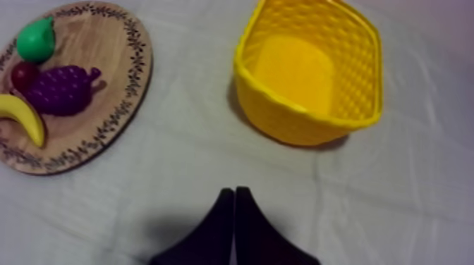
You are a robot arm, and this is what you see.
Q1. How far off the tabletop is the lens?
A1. 33 cm

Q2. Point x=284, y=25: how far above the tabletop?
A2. 3 cm

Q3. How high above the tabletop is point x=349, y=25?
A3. 8 cm

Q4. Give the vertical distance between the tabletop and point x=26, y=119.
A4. 3 cm

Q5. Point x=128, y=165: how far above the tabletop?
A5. 0 cm

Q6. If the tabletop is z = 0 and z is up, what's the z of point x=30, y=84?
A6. 3 cm

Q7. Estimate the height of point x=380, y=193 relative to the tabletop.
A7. 0 cm

